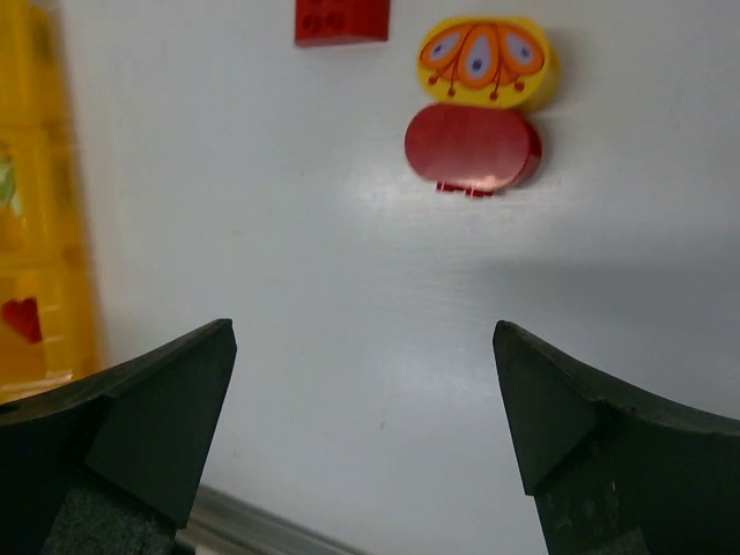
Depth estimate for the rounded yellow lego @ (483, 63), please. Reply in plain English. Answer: The range from the camera to the rounded yellow lego @ (483, 63) is 20.6 centimeters.
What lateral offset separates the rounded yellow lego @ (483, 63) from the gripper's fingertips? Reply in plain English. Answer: Measured left/right from the fingertips, the rounded yellow lego @ (483, 63) sits 5.2 centimeters to the right.
